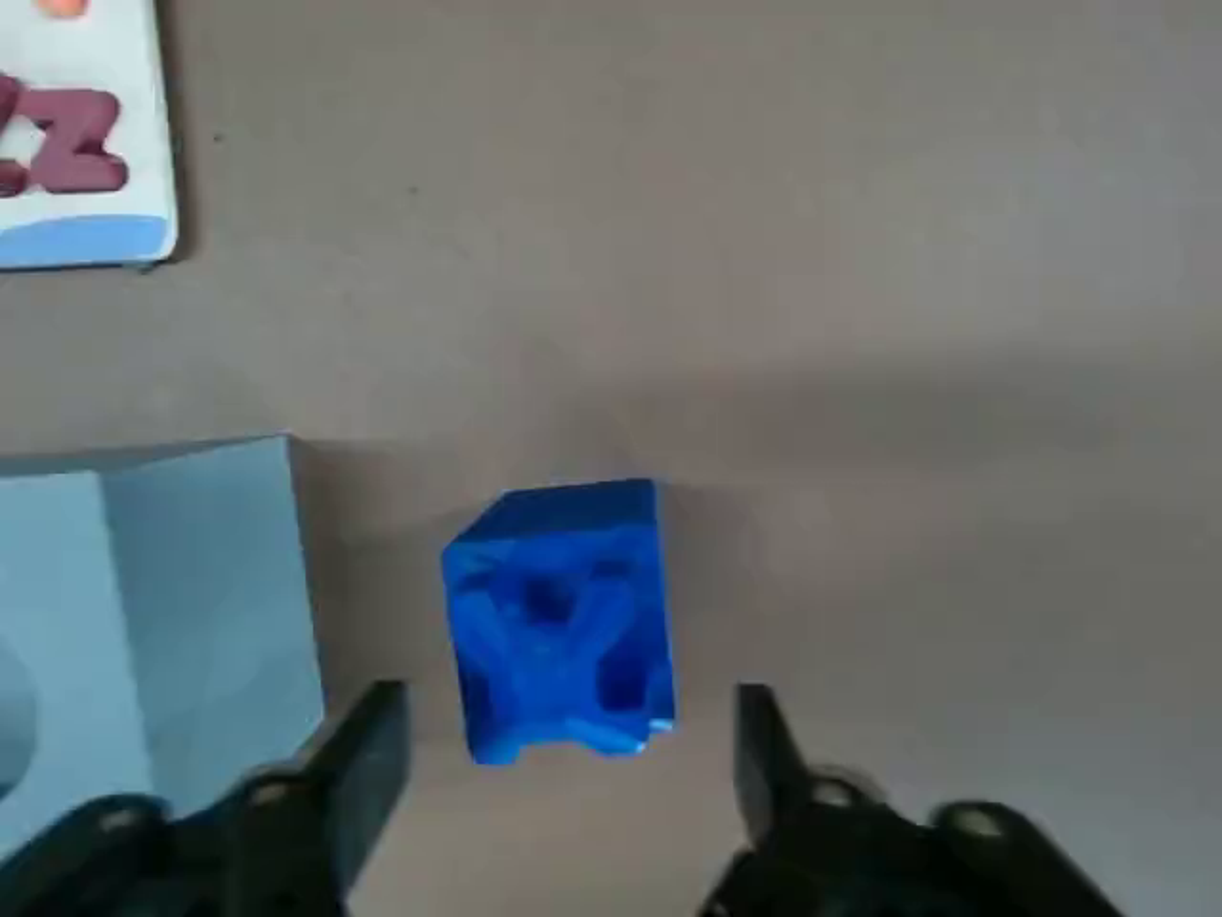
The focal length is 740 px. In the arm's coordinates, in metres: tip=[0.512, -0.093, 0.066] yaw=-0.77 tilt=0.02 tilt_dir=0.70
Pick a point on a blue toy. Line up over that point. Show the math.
Blue toy: at (558, 618)
Spot straight below the gripper: (575, 709)
Gap right in the image: about -0.003 m
Gap up in the image: about 0.022 m
Image right, in the arm's axes = (cos(yaw), sin(yaw)) = (cos(-0.77), sin(-0.77)) = (0.718, -0.696)
Image up, in the arm's axes = (-sin(yaw), cos(yaw)) = (0.696, 0.718)
Move = gap right * image right + gap up * image up = -0.003 * (0.718, -0.696) + 0.022 * (0.696, 0.718) = (0.013, 0.018) m
Target = tip + move = (0.512, -0.093) + (0.013, 0.018) = (0.525, -0.075) m
Distance to move = sqrt(0.013^2 + 0.018^2) = 0.022 m
Lined up to begin with (within 0.02 m)? 0.022 >= 0.02, so no
